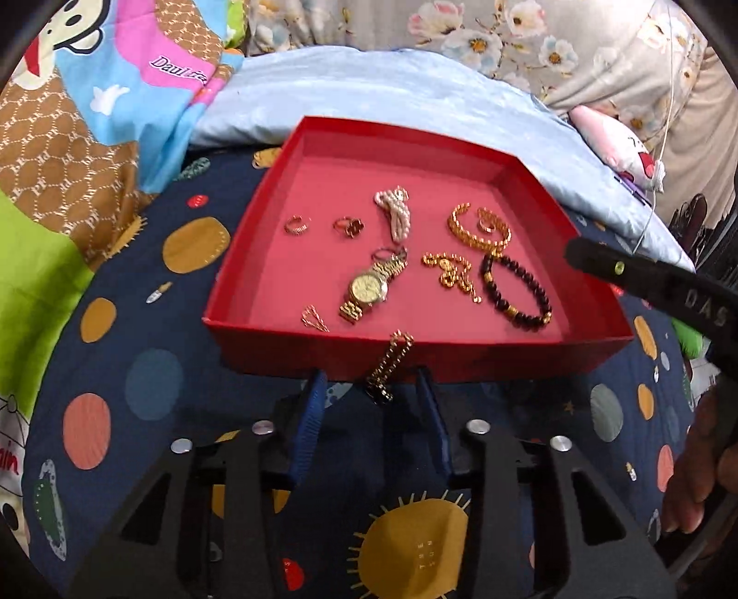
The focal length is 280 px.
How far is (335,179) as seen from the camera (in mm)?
247

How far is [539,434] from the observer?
0.423ft

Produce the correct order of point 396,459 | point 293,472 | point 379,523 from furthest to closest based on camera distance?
point 396,459
point 379,523
point 293,472

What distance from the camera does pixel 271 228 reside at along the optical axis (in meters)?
0.181

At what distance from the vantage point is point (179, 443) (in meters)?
0.061

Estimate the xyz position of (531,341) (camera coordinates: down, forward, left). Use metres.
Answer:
(0.019, 0.110, -0.072)

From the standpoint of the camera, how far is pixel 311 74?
42.2cm

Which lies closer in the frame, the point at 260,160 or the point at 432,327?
the point at 432,327

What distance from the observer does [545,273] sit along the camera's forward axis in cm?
21.9

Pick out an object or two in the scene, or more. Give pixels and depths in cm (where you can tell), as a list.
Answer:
- gold chain (389,363)
- red tray (461,356): 11.6 cm

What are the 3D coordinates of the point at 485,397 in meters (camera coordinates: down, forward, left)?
(0.055, 0.141, -0.064)

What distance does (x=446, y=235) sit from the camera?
22.3 centimetres

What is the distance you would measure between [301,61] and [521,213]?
68.0cm

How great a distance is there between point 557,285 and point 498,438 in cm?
19.5

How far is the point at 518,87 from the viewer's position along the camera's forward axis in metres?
0.755

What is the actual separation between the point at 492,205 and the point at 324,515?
0.300 metres

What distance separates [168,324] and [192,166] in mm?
216

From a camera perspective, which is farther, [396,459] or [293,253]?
[293,253]
